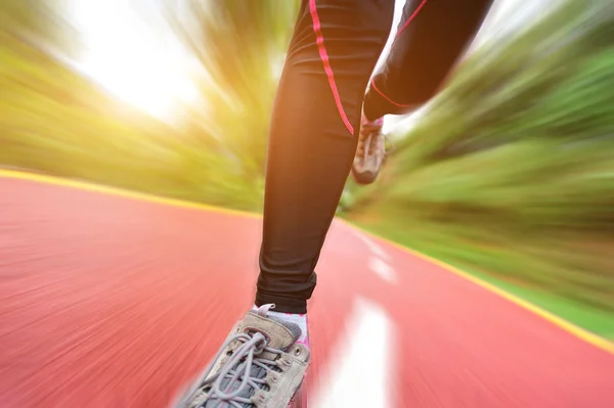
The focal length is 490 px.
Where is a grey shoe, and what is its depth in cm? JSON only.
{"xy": [368, 151], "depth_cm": 131.7}
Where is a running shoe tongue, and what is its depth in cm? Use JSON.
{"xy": [271, 330], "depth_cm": 62.4}
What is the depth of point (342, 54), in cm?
62.8
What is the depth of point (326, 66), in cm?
62.8
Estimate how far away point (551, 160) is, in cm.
189.0
